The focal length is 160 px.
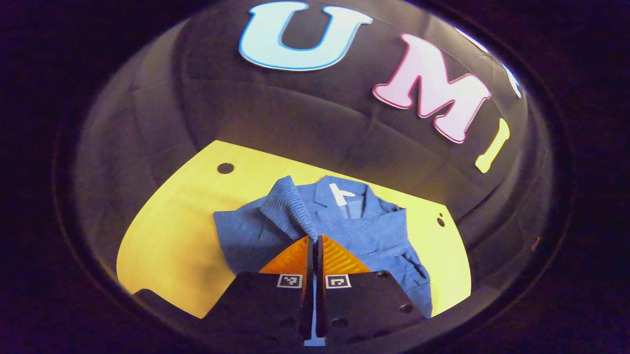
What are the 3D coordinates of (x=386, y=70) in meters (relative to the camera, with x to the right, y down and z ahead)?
(0.181, -0.309, 0.288)

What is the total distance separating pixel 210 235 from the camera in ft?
0.848

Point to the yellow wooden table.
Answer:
[169, 242]

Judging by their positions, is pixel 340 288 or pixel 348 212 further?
pixel 348 212

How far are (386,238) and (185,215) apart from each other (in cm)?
49.5

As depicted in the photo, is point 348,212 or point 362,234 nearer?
point 362,234

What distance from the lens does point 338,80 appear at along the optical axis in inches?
13.32

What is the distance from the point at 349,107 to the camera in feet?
1.278

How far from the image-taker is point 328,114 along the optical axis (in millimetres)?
417

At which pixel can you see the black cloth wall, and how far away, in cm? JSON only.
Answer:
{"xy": [274, 122], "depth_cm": 45.9}

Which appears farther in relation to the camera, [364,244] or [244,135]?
[244,135]

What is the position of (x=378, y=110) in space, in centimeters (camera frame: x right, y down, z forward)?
(17.3, -20.9, 37.7)

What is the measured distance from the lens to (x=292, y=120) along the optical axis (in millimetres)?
446

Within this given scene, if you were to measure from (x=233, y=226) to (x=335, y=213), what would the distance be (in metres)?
0.249

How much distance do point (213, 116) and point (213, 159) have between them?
18.2cm

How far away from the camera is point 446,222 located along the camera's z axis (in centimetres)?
49.4

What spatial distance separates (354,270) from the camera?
0.082 meters

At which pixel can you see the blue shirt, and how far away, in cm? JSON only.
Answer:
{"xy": [344, 232], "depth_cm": 33.8}

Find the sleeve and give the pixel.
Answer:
(287,205)

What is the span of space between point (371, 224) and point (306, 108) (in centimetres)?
39.5

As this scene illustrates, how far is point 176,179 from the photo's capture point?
339mm
